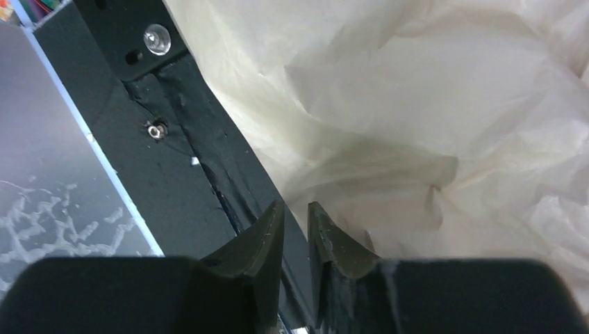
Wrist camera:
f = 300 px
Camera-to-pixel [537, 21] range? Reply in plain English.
The distance from the camera to pixel [537, 21] is 12.1 cm.
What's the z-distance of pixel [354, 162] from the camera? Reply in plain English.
The camera sees pixel [354, 162] at a depth of 13.8 cm.
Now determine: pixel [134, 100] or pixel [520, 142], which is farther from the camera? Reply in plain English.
Of pixel [134, 100] and pixel [520, 142], the camera is farther from pixel [134, 100].
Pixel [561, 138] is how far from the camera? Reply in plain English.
From the lens, pixel [561, 138] is about 10.8 cm away.
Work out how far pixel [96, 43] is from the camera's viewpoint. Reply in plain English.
From where the picture was taken, pixel [96, 43] is about 16.6 cm away.
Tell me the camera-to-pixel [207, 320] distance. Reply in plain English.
Relative to the camera, pixel [207, 320] sits at a depth of 4.8 cm.
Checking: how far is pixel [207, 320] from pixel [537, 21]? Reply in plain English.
In the real scene, pixel [207, 320] and pixel [537, 21] are separated by 15.8 cm, point to point.
